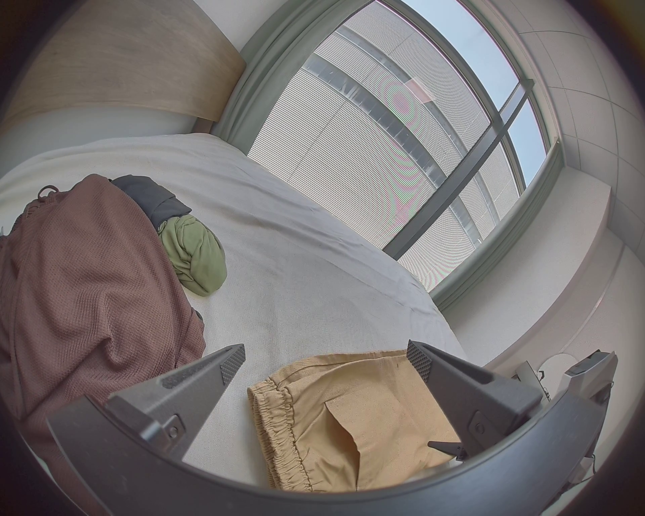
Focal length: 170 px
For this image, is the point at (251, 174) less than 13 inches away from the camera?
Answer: Nope
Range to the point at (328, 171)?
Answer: The point at (328, 171) sits about 43.9 inches away.
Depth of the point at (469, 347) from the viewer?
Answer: 53.3 inches from the camera.
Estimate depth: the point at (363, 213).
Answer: It's about 52.0 inches away.
